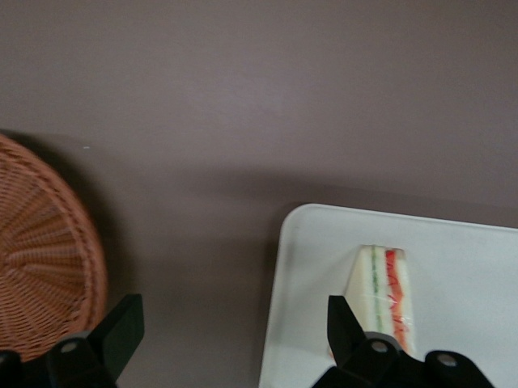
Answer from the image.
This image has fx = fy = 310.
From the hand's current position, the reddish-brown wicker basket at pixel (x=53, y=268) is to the left.
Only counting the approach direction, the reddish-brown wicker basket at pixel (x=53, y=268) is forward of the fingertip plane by 17.7 cm.
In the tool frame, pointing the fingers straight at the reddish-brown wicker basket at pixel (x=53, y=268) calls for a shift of 21.8 cm to the left and 5.6 cm down.
